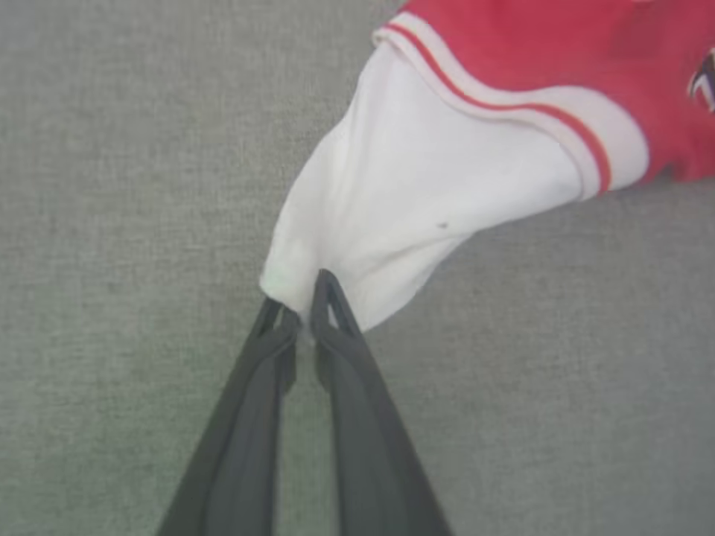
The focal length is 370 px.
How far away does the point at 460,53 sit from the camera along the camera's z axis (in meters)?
0.144

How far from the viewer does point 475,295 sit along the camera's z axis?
0.137m

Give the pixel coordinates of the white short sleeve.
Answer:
(425, 194)

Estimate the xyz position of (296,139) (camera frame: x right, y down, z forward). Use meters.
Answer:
(-0.023, -0.048, 0.134)

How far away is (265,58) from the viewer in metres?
0.138

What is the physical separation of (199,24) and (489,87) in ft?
0.389

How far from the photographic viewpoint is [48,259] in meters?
0.111

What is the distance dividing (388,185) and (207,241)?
0.216ft

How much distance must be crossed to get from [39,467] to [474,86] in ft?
0.662

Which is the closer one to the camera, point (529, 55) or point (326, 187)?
point (326, 187)

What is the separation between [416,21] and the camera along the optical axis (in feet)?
0.474

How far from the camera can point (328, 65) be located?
5.61 inches

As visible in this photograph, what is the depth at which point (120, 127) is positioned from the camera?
0.402 ft

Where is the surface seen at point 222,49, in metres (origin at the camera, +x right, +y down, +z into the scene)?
(-0.054, -0.087, 0.136)

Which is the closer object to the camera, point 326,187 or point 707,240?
point 326,187

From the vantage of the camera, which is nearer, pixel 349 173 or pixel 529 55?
pixel 349 173

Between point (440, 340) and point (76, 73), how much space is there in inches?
6.70

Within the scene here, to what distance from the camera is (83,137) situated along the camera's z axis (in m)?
0.120
